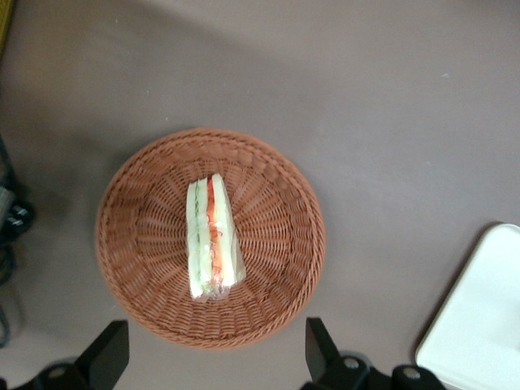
* **camera range to the round reddish-brown basket:** 436 mm.
* **the round reddish-brown basket real width:** 289 mm.
